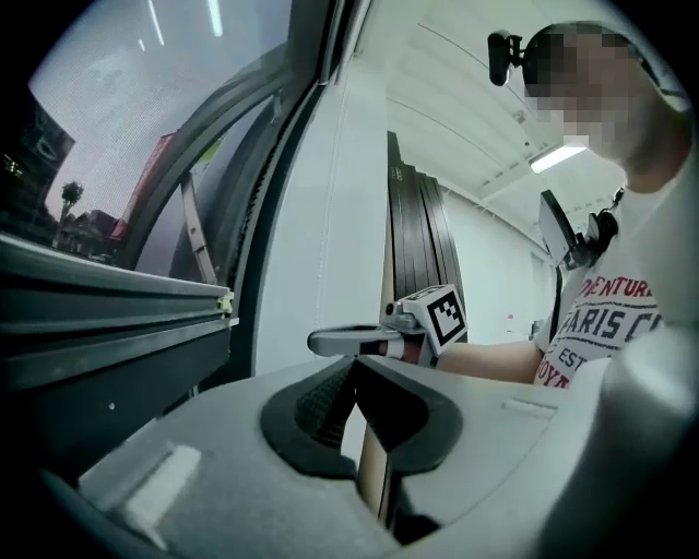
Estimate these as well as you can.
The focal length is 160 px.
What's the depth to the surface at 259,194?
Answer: 0.254 m
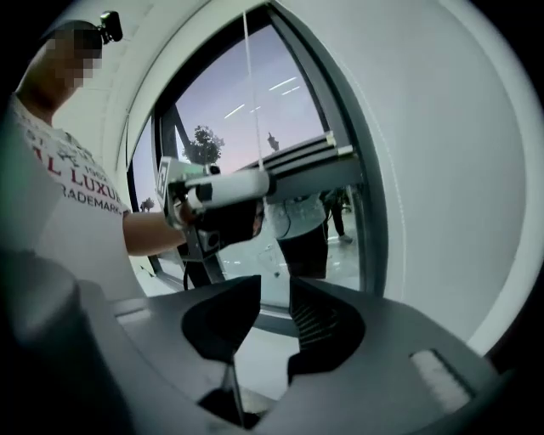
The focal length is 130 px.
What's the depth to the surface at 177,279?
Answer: 1.151 m
